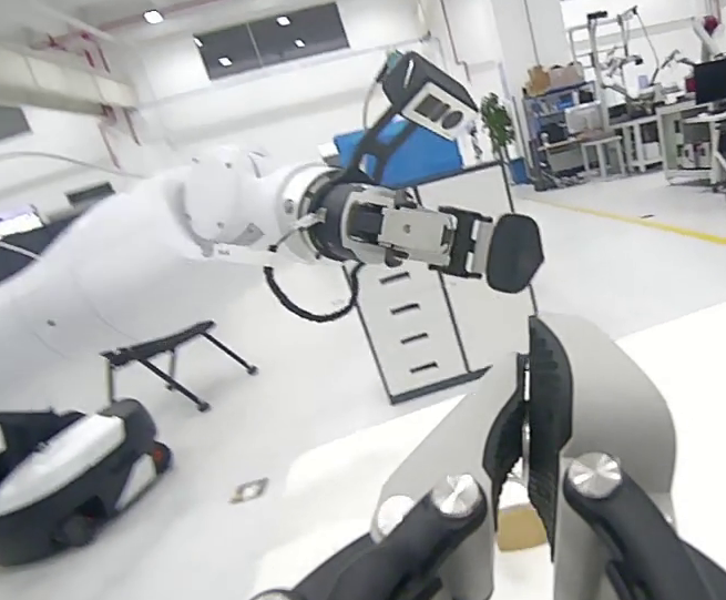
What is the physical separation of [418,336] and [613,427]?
7.333ft

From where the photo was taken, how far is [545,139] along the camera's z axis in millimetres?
6269

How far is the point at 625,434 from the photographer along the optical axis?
0.086m

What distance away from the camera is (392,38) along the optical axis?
7174 mm

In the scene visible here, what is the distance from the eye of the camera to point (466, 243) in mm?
397

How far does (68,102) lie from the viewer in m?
7.119

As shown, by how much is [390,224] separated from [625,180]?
22.724ft

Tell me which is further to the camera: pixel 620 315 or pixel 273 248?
pixel 620 315

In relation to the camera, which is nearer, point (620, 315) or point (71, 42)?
point (620, 315)

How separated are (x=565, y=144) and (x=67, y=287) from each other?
6632 mm

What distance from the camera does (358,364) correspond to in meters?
3.149

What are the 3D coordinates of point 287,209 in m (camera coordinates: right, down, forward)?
(-0.053, -0.070, 0.433)

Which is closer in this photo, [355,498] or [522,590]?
[522,590]

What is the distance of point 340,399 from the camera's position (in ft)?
8.977

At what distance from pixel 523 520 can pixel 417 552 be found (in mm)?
319

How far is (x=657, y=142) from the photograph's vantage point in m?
5.690

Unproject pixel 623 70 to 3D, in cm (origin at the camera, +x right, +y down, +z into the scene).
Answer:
(322.2, -292.9, 623.6)

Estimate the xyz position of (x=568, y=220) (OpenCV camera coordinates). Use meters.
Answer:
(2.104, -0.862, 5.201)

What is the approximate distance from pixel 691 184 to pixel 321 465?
223.51 inches

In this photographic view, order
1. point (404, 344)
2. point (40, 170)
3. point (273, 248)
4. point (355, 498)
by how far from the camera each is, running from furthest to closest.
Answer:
point (40, 170) > point (404, 344) > point (355, 498) > point (273, 248)

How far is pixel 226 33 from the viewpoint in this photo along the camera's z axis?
24.248ft

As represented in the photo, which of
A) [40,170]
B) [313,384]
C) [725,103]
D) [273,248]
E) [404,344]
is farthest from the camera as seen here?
[40,170]

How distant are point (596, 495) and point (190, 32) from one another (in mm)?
8353
